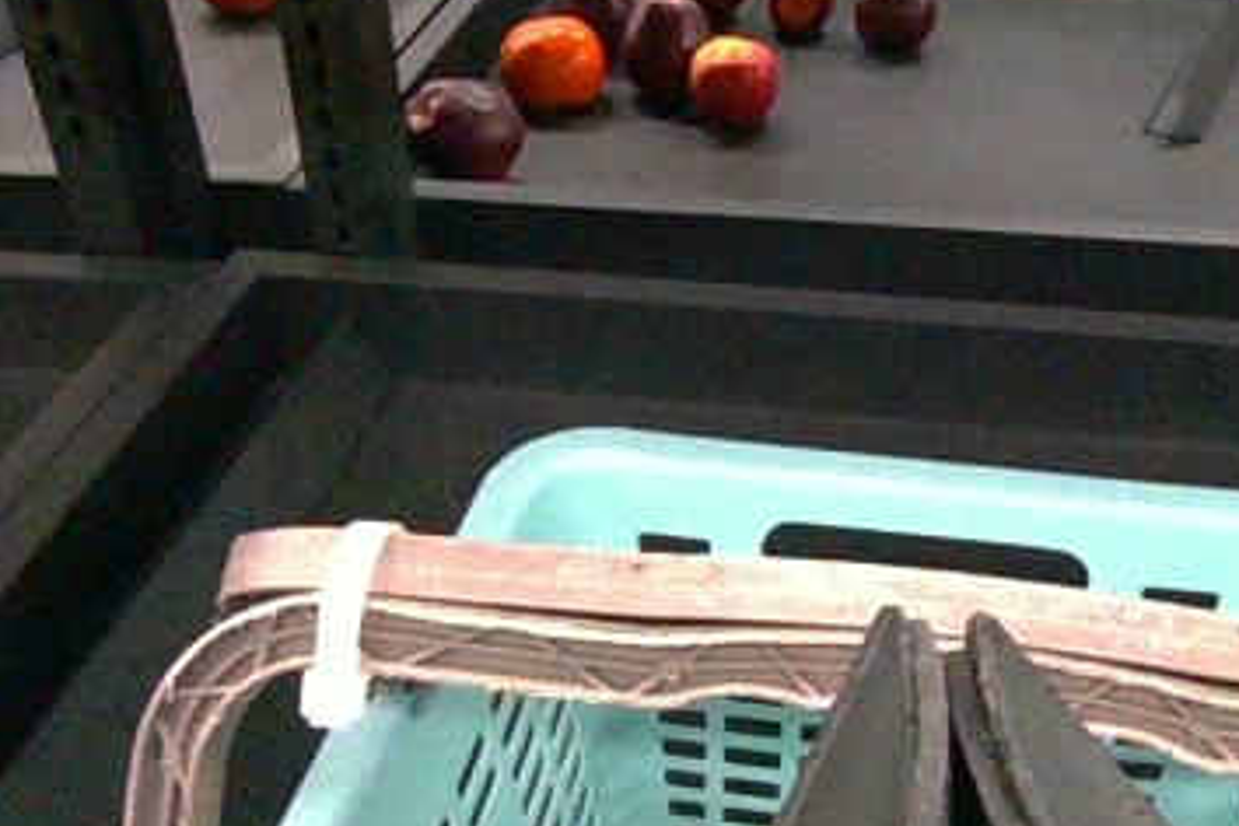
I'd like to know the width of the red apple @ column 733, row 68. Tell me briefly. Answer: Somewhere near 2.8 inches.
Please report the distance between the lens and the red apple @ column 733, row 68. Tell me briefly. Answer: 44.8 inches, roughly.
